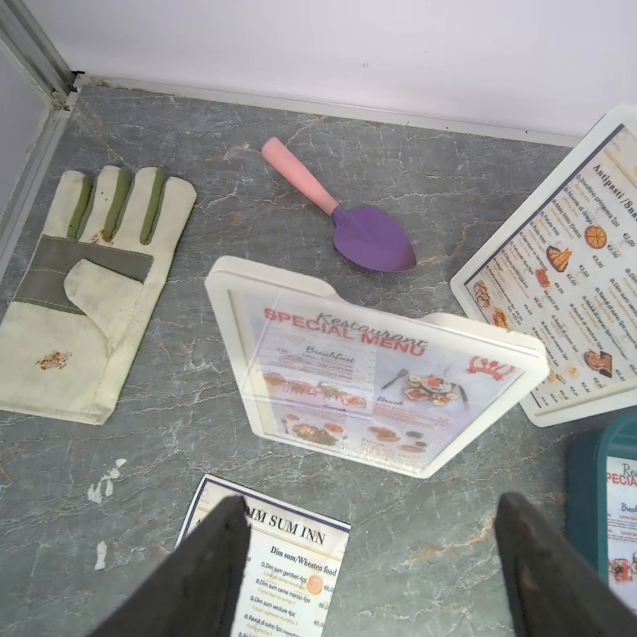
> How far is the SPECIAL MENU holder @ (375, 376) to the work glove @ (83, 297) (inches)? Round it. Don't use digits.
Thirteen inches.
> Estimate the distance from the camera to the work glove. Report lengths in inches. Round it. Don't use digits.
Fourteen inches.
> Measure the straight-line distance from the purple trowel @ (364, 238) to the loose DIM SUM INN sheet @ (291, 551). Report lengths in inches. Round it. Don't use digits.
Twelve inches.
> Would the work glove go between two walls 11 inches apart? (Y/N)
Y.
